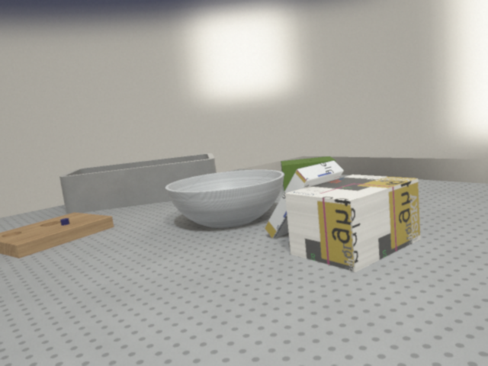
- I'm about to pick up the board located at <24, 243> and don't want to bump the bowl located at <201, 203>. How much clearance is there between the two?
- roughly 9 cm
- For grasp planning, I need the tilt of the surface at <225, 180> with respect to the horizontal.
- roughly 72°
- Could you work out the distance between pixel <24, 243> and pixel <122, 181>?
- roughly 22 cm
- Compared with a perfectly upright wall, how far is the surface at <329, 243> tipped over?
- roughly 0°
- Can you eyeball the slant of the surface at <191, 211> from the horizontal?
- roughly 58°
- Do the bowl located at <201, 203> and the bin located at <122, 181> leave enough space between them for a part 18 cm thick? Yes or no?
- no
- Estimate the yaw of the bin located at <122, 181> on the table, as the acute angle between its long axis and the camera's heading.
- roughly 84°
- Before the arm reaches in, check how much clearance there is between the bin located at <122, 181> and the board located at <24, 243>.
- roughly 7 cm
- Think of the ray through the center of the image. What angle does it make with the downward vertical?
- roughly 81°
